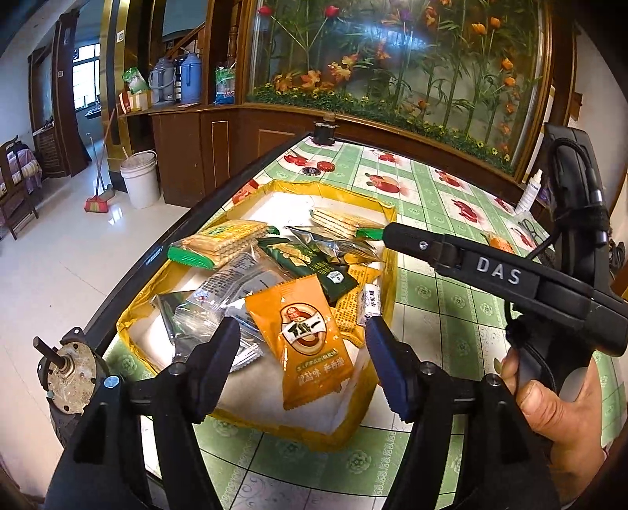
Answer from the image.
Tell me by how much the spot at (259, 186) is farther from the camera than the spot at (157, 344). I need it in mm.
About 207 millimetres.
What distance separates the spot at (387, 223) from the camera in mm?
About 320 millimetres.
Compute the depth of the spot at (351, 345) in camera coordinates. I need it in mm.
About 196 millimetres.
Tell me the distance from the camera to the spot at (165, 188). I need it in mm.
About 1559 millimetres.
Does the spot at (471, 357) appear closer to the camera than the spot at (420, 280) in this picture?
Yes.
